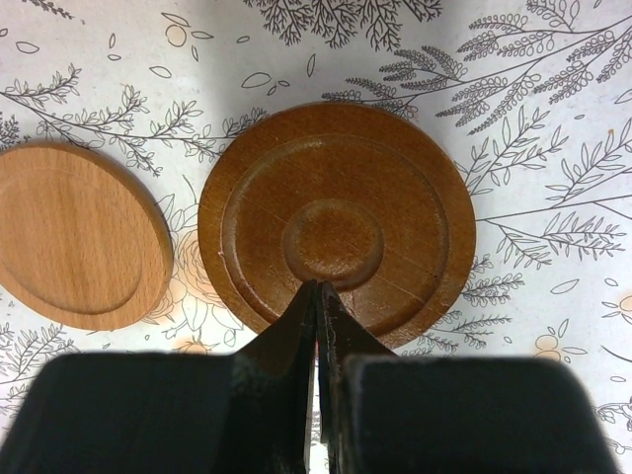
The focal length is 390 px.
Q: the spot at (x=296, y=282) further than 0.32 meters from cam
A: No.
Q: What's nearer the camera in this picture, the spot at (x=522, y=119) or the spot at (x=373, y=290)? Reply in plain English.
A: Pretty sure it's the spot at (x=522, y=119).
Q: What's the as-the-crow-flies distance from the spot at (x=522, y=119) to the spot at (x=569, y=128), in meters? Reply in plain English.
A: Around 0.017 meters, point to point.
